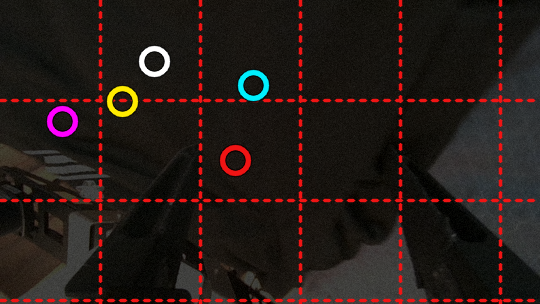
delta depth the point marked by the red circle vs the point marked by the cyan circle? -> 0.031 metres
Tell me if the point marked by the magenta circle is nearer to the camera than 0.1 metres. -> no
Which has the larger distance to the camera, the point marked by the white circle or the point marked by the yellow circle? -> the point marked by the yellow circle
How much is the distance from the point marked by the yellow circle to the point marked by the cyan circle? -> 0.089 metres
